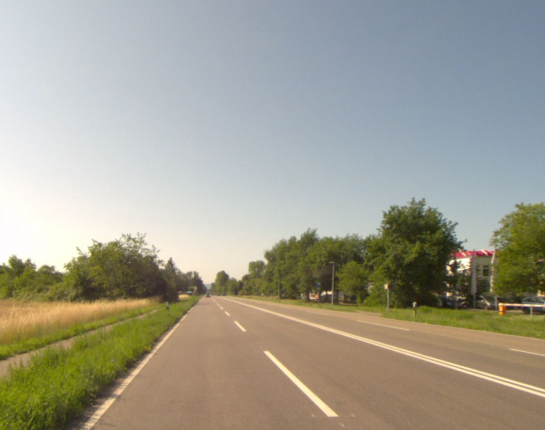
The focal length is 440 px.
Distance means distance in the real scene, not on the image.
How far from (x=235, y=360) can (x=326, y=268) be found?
2276 inches

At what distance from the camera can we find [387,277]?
157 feet

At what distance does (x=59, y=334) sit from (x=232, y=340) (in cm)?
651

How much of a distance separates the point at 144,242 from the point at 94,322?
41.8 m

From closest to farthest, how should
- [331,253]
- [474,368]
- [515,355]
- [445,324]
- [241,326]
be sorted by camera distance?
[474,368]
[515,355]
[241,326]
[445,324]
[331,253]

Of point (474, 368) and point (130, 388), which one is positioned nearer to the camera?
point (130, 388)

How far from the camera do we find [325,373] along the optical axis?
8.58 metres

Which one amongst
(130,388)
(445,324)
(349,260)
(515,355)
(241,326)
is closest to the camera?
(130,388)

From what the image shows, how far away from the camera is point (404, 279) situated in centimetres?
4669

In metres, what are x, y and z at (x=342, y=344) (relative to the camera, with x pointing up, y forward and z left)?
(-3.80, 12.93, -1.97)

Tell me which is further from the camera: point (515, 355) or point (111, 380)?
point (515, 355)

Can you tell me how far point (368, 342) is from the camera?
13.5m

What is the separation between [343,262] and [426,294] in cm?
2009

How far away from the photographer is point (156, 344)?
1353 cm

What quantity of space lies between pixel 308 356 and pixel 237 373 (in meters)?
2.81

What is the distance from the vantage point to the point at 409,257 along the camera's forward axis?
4240 centimetres

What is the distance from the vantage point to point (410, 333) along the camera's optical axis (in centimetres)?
1749

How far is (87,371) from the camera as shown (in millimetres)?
6597

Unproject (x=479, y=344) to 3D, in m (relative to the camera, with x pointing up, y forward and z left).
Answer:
(-4.03, 14.17, -6.17)

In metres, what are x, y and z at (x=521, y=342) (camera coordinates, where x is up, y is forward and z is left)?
(-4.27, 15.47, -7.99)

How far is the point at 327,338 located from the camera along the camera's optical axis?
14644 mm

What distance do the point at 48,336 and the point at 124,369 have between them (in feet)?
23.2

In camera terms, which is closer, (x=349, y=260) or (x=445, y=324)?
(x=445, y=324)
